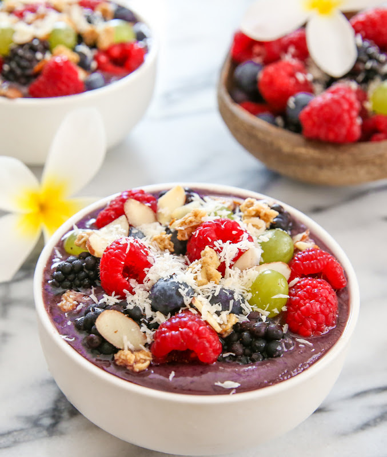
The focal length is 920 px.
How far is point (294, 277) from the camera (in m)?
0.35
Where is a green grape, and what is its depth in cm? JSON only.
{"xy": [269, 292], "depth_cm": 33.4}
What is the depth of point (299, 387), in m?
0.32
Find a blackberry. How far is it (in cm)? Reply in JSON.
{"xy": [255, 341], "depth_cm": 32.3}
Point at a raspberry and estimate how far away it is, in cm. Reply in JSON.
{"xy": [187, 338], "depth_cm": 31.3}
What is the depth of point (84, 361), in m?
0.32
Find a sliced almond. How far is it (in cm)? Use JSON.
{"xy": [120, 330], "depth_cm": 32.4}
